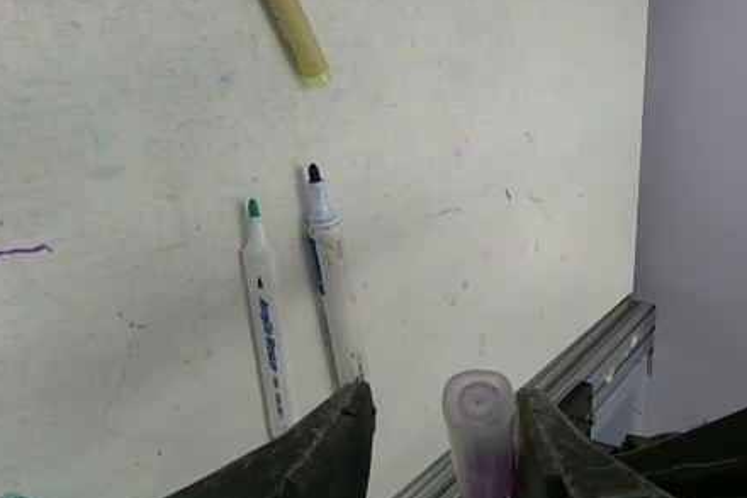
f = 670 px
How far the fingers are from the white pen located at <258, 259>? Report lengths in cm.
14.9 centimeters

